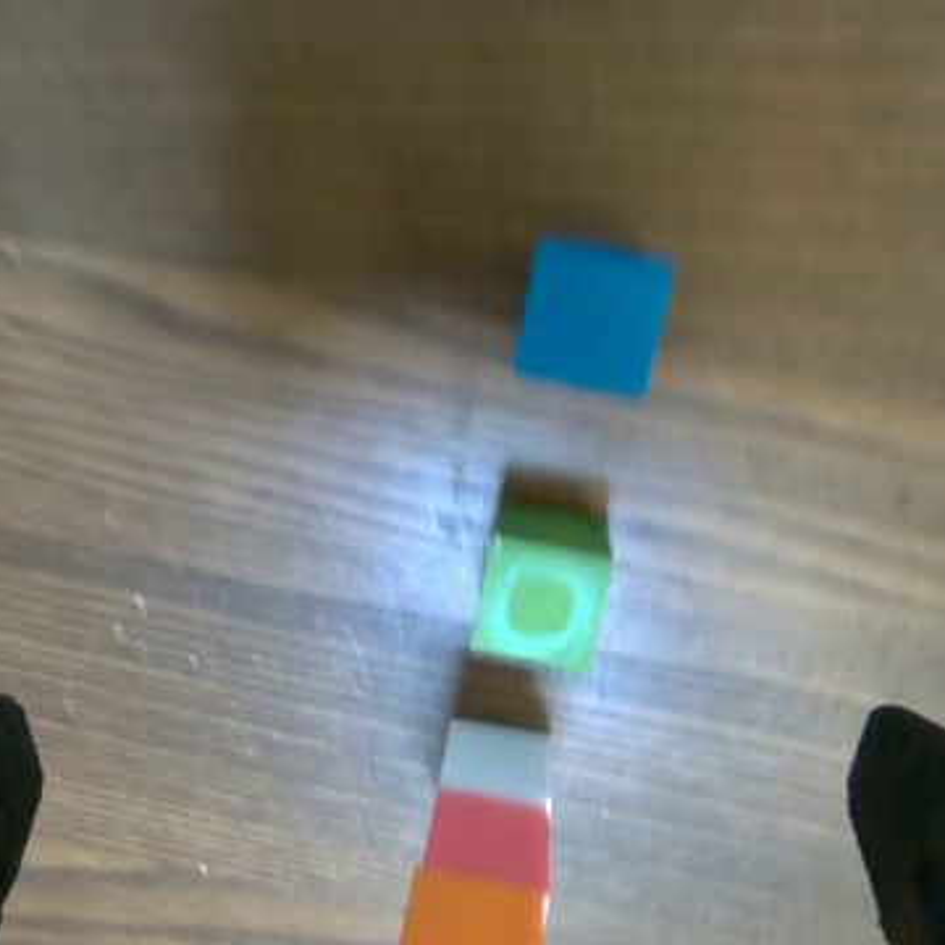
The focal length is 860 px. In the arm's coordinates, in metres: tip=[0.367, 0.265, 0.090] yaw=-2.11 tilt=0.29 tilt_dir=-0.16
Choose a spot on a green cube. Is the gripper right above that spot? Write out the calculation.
Green cube: pixel (549, 552)
Where the gripper would land: (487, 537)
Offset right in the picture ≈ 0.013 m
Offset up in the picture ≈ 0.000 m
Picture right, in the arm's axes = (cos(yaw), sin(yaw)) = (cos(-2.11), sin(-2.11)) = (-0.513, -0.858)
Picture up, in the arm's axes = (-sin(yaw), cos(yaw)) = (0.858, -0.513)
Move = offset right × picture right + offset up × picture up = 0.013 × (-0.513, -0.858) + 0.000 × (0.858, -0.513) = (-0.007, -0.011) m
Target = tip + move = (0.367, 0.265) + (-0.007, -0.011) = (0.360, 0.254) m
Length of the move = √((-0.007)² + (-0.011)²) = 0.013 m
Lined up (within 0.02 m)? 0.013 < 0.02, so yes
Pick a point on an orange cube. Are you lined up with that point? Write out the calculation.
Orange cube: pixel (455, 896)
Where the gripper would land: (487, 537)
Offset right in the picture ≈ -0.002 m
Offset up in the picture ≈ -0.059 m
Picture right, in the arm's axes = (cos(yaw), sin(yaw)) = (cos(-2.11), sin(-2.11)) = (-0.513, -0.858)
Picture up, in the arm's axes = (-sin(yaw), cos(yaw)) = (0.858, -0.513)
Move = offset right × picture right + offset up × picture up = -0.002 × (-0.513, -0.858) + (-0.059) × (0.858, -0.513) = (-0.050, 0.032) m
Target = tip + move = (0.367, 0.265) + (-0.050, 0.032) = (0.317, 0.297) m
Length of the move = √((-0.050)² + 0.032²) = 0.059 m
Lined up (within 0.02 m)? 0.059 ≥ 0.02, so no
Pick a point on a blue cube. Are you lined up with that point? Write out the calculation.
Blue cube: pixel (602, 287)
Where the gripper would land: (487, 537)
Offset right in the picture ≈ 0.020 m
Offset up in the picture ≈ 0.053 m
Picture right, in the arm's axes = (cos(yaw), sin(yaw)) = (cos(-2.11), sin(-2.11)) = (-0.513, -0.858)
Picture up, in the arm's axes = (-sin(yaw), cos(yaw)) = (0.858, -0.513)
Move = offset right × picture right + offset up × picture up = 0.020 × (-0.513, -0.858) + 0.053 × (0.858, -0.513) = (0.035, -0.044) m
Target = tip + move = (0.367, 0.265) + (0.035, -0.044) = (0.402, 0.221) m
Length of the move = √(0.035² + (-0.044)²) = 0.056 m
Lined up (within 0.02 m)? 0.056 ≥ 0.02, so no
